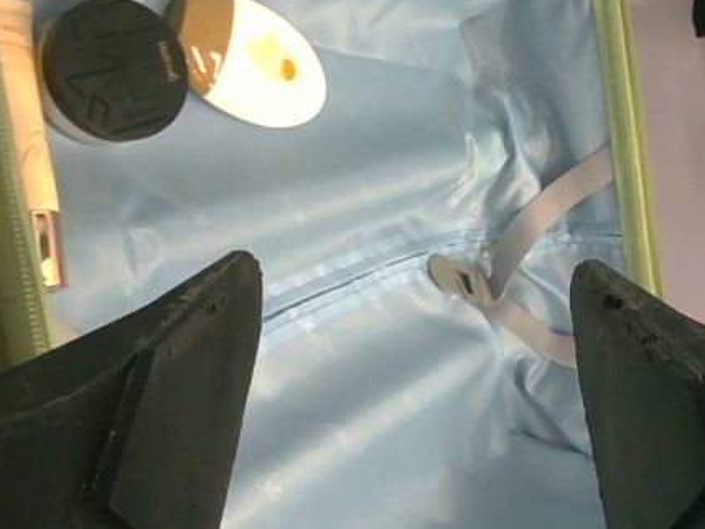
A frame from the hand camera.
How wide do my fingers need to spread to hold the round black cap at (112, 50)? ~2.5 inches
